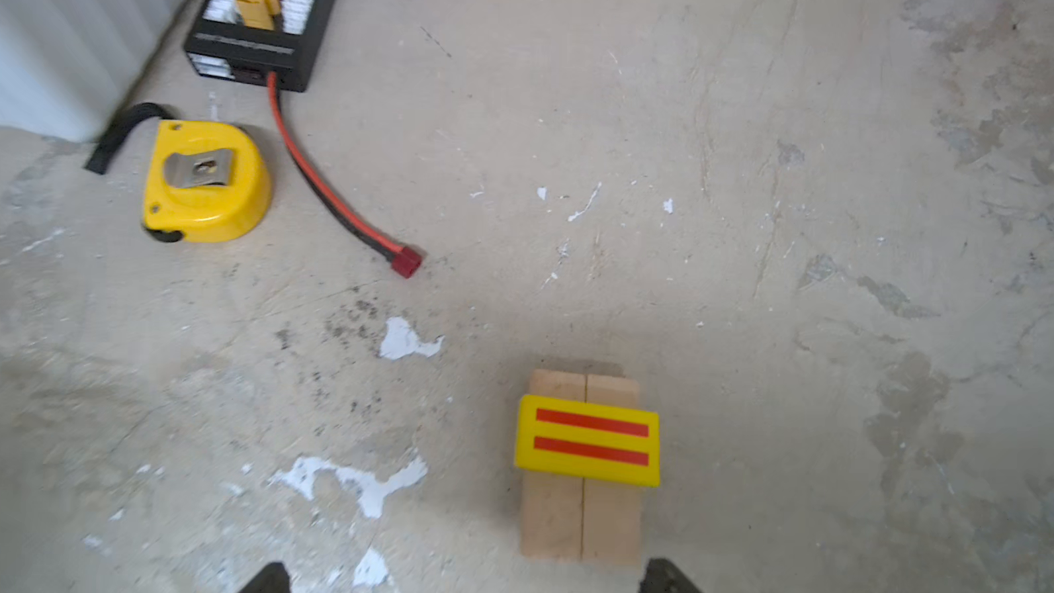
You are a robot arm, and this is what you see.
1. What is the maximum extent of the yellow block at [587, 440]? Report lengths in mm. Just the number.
58
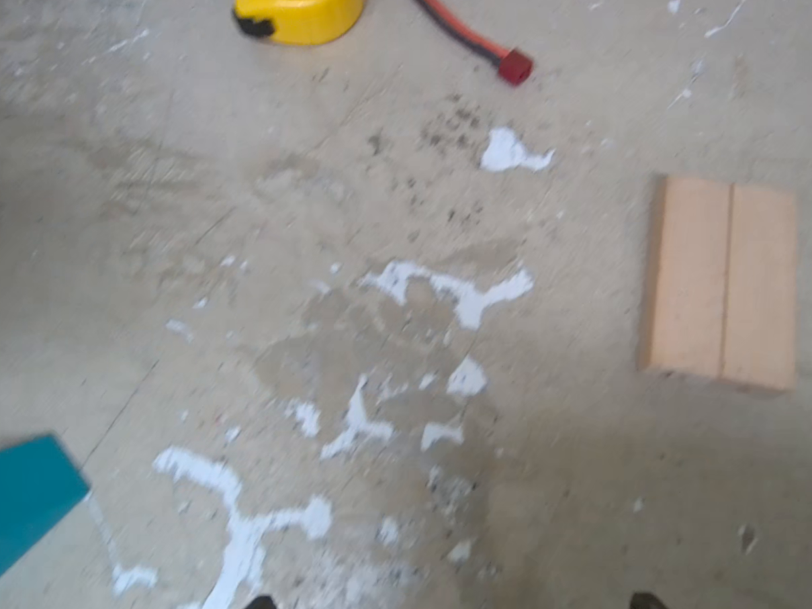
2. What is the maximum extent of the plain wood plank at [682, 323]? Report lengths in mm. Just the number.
74
